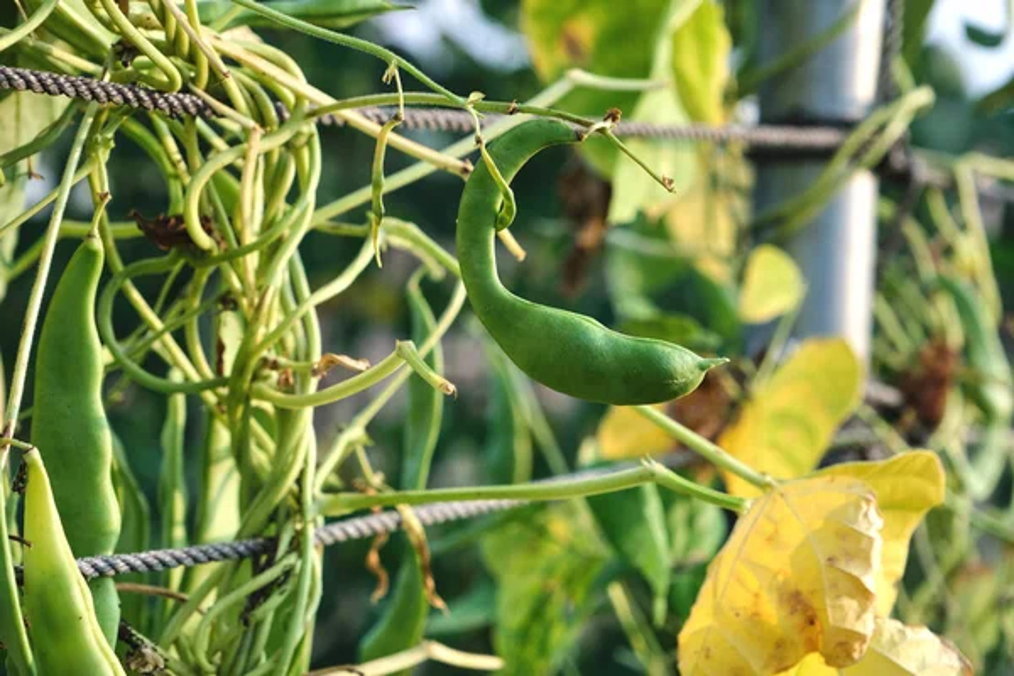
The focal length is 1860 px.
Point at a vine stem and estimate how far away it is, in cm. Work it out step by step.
Position in the image: (541, 490)
Edges: (321, 501), (747, 501)
Size in pixels = 747 - 321 = 426 px
Real size ≈ 11.5 cm
Depth = focal length * real size / size in pixels = 1860 * 11.5 / 426 = 50.2 cm
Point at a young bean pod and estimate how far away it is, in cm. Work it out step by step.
Position in the image: (80, 423)
Edges: (87, 237), (110, 643)
Size in pixels = sqrt((110 - 87)^2 + (643 - 237)^2) = 407 px
Real size ≈ 10.1 cm
Depth = focal length * real size / size in pixels = 1860 * 10.1 / 407 = 46.2 cm
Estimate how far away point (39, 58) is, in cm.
48.4
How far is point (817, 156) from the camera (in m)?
0.760
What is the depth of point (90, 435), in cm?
46.1
